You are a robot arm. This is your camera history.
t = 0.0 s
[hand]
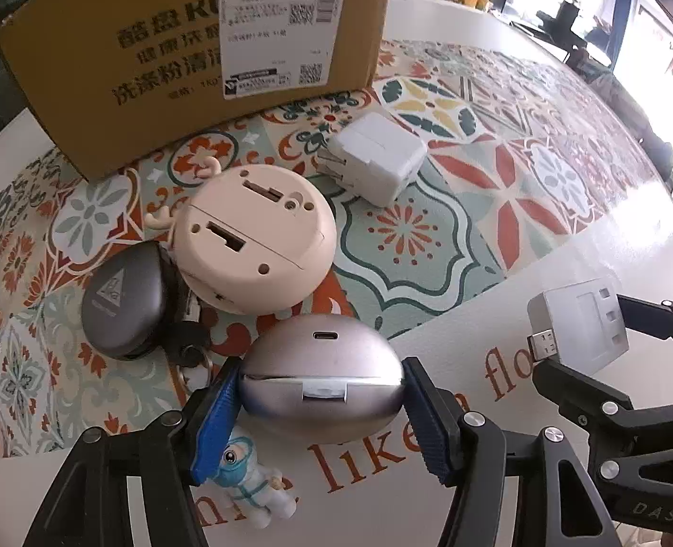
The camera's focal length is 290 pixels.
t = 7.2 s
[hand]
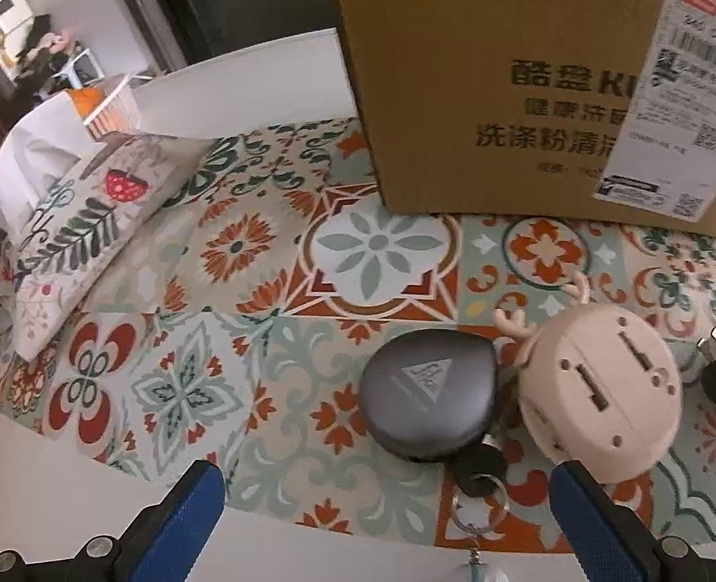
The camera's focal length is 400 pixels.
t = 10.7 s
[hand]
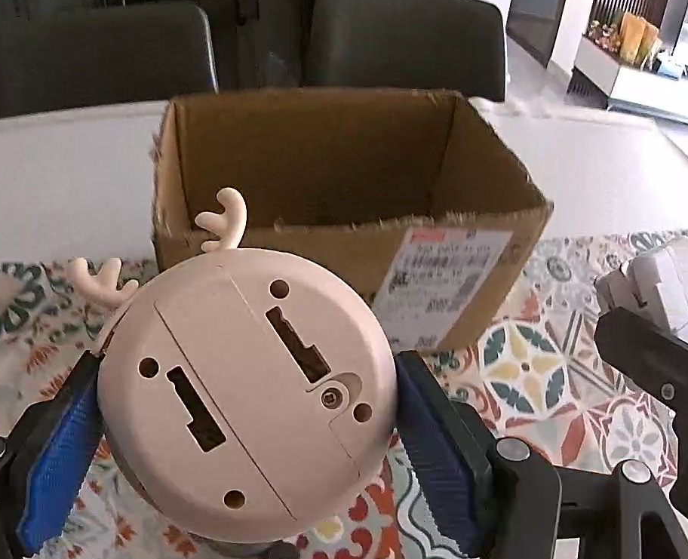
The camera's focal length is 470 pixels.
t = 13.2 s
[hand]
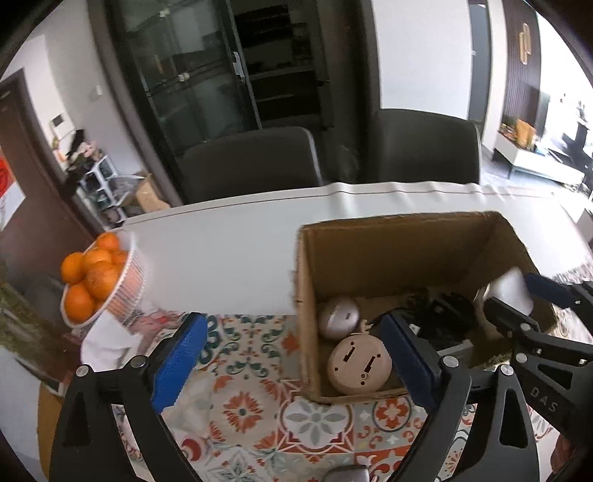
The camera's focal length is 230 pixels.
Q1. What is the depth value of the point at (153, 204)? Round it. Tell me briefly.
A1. 58 inches, roughly.

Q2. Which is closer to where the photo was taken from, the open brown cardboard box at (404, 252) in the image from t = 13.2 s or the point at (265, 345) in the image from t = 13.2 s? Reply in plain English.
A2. Looks like the open brown cardboard box at (404, 252) in the image from t = 13.2 s.

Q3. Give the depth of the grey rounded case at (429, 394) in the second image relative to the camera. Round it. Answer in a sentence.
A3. It's 6 inches away.

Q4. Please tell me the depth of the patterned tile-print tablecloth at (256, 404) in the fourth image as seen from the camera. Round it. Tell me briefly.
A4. Maybe 10 inches.

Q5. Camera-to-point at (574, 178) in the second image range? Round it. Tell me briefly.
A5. About 7 inches from the camera.

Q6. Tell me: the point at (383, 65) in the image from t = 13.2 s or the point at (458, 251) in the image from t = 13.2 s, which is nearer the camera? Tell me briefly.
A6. the point at (458, 251) in the image from t = 13.2 s

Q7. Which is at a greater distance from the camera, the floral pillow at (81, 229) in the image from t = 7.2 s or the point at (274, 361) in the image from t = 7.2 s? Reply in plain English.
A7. Looks like the floral pillow at (81, 229) in the image from t = 7.2 s.

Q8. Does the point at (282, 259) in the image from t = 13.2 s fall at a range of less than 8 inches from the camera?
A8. no

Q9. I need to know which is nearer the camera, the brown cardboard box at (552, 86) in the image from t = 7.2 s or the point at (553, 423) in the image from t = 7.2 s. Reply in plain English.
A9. The point at (553, 423) in the image from t = 7.2 s, by the look of it.

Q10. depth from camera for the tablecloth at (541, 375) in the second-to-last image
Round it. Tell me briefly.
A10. About 15 inches from the camera.

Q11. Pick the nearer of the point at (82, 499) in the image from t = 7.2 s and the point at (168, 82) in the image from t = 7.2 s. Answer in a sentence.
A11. I'd say the point at (82, 499) in the image from t = 7.2 s.

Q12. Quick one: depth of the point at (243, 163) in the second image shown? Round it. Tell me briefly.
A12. 12 inches from the camera.

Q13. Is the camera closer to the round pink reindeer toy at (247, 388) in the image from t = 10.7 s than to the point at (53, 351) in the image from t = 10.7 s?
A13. yes

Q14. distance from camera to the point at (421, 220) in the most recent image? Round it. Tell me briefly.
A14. 8 inches from the camera.

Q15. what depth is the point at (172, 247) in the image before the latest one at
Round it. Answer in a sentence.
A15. I'd estimate 9 inches.

